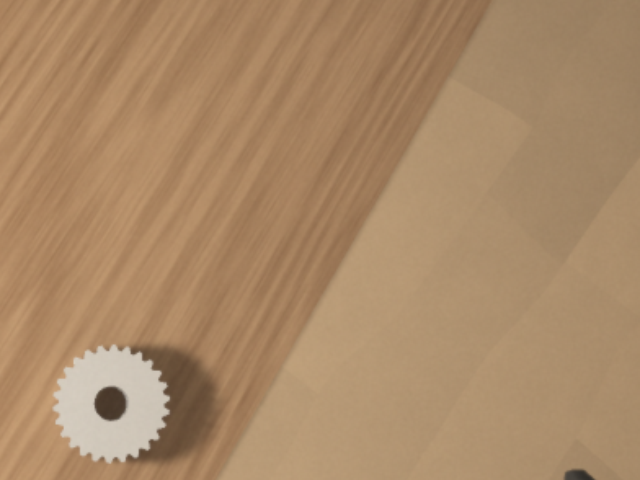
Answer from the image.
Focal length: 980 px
Q1. What's the distance to the gear at pixel 134,391 from the camera position?
A. 15.6 inches B. 8.0 inches C. 30.2 inches
A1. A. 15.6 inches

Q2. Could you tell me how far apart the gear at pixel 134,391 and the spot at pixel 324,410 really are?
A. 2.1 inches B. 3.4 inches
A2. B. 3.4 inches

Q3. How far does the camera sit from the spot at pixel 508,418?
A. 17.8 inches B. 2.8 inches C. 5.2 inches D. 9.6 inches
A3. A. 17.8 inches

Q4. Is the spot at pixel 324,410 less than 9 inches from the camera?
A. Yes B. No
A4. B. No

